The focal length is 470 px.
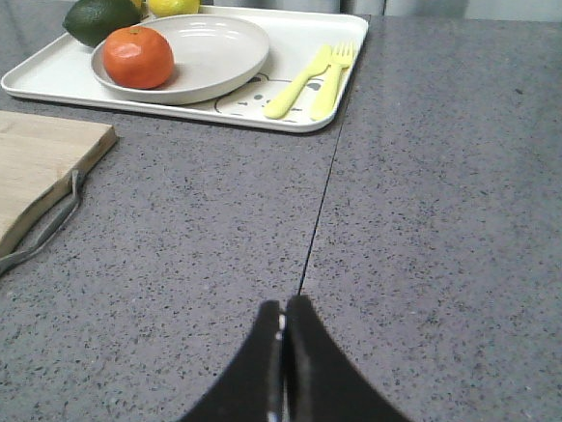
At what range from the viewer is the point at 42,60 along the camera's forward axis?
0.579m

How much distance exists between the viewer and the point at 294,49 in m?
0.577

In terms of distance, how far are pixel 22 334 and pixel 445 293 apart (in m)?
0.268

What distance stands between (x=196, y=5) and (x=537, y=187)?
0.472 metres

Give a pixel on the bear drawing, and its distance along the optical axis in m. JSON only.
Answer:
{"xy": [249, 97], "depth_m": 0.498}

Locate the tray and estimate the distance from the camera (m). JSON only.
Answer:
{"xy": [35, 78], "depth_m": 0.552}

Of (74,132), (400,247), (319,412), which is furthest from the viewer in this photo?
(74,132)

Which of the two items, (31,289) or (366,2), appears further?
(366,2)

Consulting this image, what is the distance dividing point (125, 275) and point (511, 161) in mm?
324

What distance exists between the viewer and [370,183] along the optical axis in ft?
1.286

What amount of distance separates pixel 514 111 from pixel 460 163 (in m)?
0.108

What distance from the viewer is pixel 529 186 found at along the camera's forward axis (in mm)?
381

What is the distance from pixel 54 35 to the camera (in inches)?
25.29

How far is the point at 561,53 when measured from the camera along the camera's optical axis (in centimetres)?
54.6

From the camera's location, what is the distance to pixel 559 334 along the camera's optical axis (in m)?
0.284

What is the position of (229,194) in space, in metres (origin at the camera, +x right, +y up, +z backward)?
(-0.042, 0.013, -0.389)

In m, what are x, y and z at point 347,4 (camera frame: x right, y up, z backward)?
(0.094, 0.293, -0.673)

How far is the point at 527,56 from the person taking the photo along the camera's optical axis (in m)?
0.544
